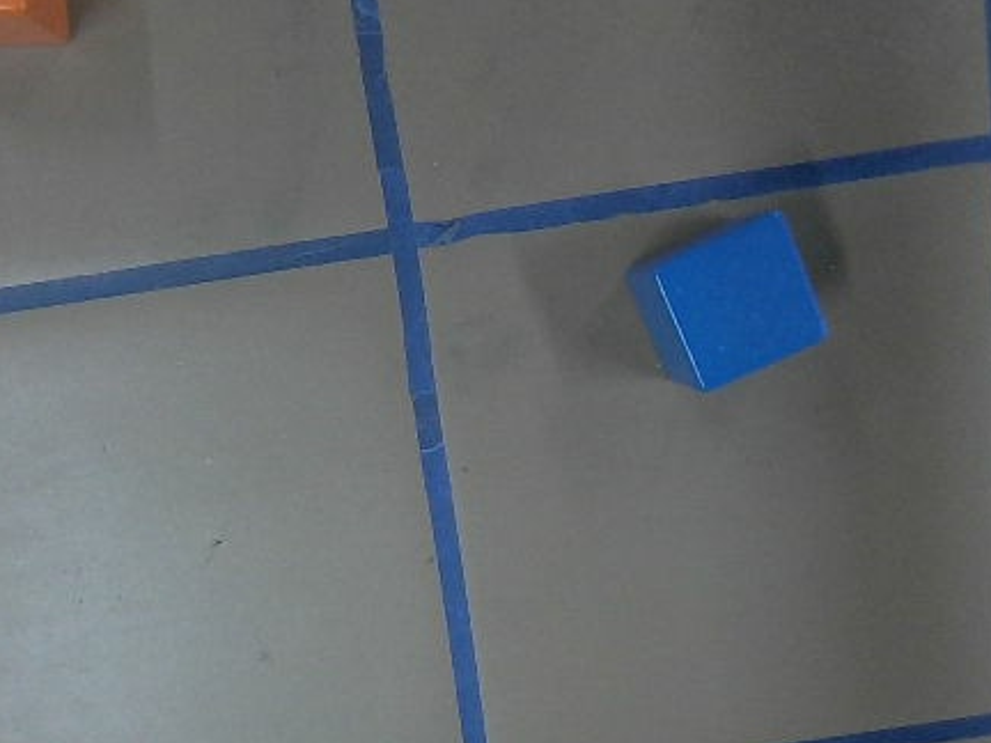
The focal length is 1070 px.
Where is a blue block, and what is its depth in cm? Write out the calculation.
Location: (728, 308)
Edges: (652, 336), (806, 275)
Apparent size = √((806 - 652)² + (336 - 275)²) = 166 px
Actual size ≈ 5.8 cm
Depth = focal length · actual size / apparent size = 1070 · 5.8 / 166 = 37.4 cm
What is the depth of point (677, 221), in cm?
41.9
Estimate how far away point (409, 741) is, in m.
0.459
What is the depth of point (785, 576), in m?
0.447
